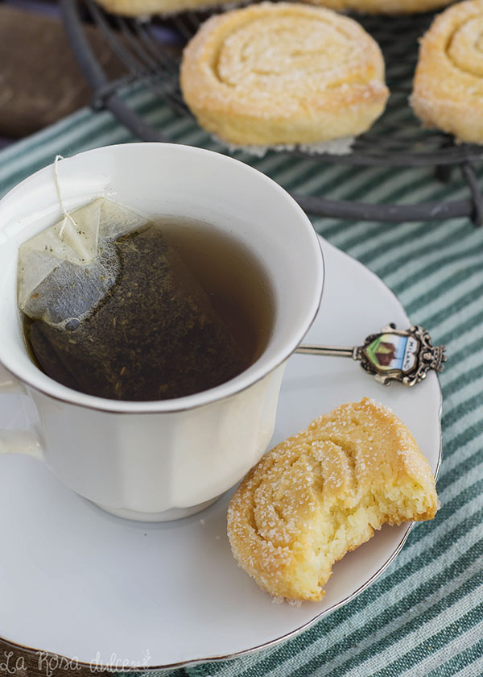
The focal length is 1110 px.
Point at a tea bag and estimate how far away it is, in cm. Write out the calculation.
Position in the image: (120, 309)
Edges: (26, 242), (221, 382)
Size in the image = sqrt((221 - 26)^2 + (382 - 242)^2) = 240 px
Physical size ≈ 5.9 cm
Distance = focal length * physical size / size in the image = 1110 * 5.9 / 240 = 27.3 cm
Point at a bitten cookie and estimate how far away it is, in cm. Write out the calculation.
Position in the image: (328, 496)
Edges: (241, 564), (410, 432)
Size in the image = sqrt((410 - 241)^2 + (564 - 432)^2) = 214 px
Physical size ≈ 5.0 cm
Distance = focal length * physical size / size in the image = 1110 * 5.0 / 214 = 25.9 cm
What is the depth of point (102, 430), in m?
0.24
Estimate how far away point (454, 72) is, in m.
0.38
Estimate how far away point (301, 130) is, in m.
0.37
